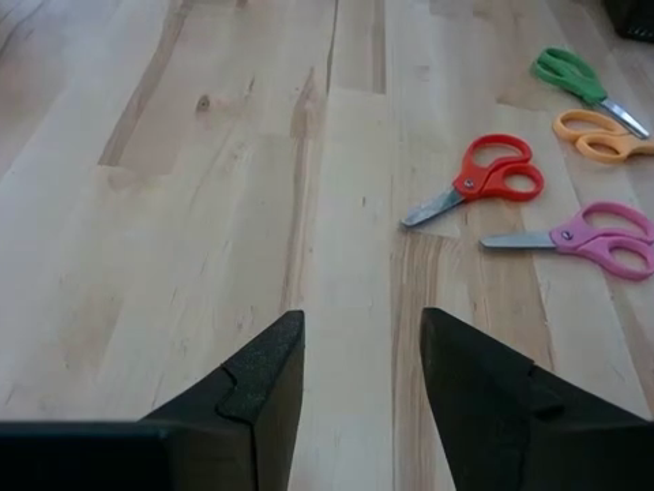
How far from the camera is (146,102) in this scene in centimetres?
29.0

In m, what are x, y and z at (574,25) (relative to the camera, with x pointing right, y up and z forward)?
(0.248, 0.221, 0.442)

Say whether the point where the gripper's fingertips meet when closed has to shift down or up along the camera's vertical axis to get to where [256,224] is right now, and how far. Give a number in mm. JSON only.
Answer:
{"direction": "up", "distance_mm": 32}

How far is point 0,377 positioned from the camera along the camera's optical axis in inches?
7.13

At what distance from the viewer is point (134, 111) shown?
0.28m

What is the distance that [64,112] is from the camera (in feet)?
0.90

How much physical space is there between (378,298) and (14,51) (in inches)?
11.79

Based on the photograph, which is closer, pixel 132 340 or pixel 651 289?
pixel 132 340

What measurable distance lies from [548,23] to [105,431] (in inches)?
20.45

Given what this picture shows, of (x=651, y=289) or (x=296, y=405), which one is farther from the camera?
(x=651, y=289)

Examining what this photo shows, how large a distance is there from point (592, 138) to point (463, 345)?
1.026 ft

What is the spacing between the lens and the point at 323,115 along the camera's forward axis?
0.31m

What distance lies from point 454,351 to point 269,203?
186 millimetres

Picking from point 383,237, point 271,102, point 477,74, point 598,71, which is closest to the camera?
point 383,237

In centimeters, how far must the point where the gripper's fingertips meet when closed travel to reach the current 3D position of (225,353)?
11.1

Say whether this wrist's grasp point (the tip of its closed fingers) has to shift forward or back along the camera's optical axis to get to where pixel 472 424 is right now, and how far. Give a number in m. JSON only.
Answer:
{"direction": "back", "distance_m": 0.033}

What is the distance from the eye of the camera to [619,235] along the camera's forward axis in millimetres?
273

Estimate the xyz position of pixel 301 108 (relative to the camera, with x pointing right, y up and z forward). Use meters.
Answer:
(-0.018, 0.095, 0.308)

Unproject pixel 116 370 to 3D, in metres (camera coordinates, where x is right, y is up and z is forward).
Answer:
(-0.092, -0.054, 0.190)

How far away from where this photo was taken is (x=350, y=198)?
0.27m

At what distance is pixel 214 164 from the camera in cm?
26.6

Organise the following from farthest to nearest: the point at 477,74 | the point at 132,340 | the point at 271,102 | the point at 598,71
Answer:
1. the point at 598,71
2. the point at 477,74
3. the point at 271,102
4. the point at 132,340

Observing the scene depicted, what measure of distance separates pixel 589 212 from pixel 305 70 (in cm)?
22.2

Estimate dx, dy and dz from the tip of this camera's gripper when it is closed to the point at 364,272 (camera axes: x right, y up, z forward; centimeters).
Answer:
(1.1, 0.6, 12.8)

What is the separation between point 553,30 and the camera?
429 mm

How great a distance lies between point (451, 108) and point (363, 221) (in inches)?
5.42

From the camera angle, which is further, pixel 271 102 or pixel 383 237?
pixel 271 102
